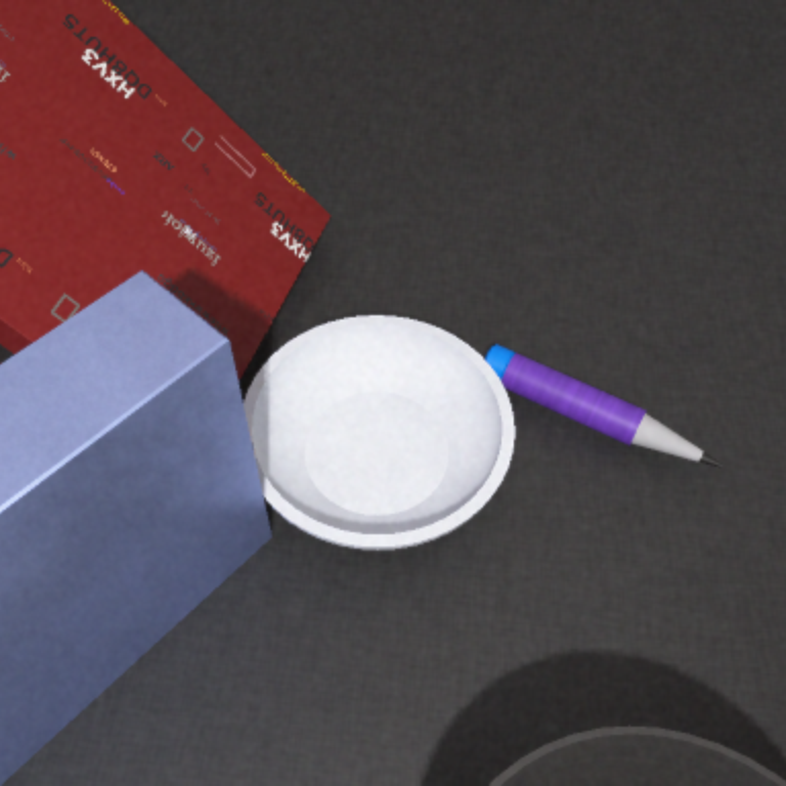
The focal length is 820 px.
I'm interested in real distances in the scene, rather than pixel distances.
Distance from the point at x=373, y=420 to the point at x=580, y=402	8.8cm
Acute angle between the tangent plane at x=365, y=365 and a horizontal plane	41 degrees
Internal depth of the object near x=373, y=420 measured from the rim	2.3cm
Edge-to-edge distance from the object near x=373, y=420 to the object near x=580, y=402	1.1cm
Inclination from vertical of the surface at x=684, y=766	8 degrees
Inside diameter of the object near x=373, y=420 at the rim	9.8cm
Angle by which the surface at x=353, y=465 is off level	0 degrees
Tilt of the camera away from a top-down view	35 degrees
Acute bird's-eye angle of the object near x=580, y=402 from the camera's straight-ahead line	63 degrees
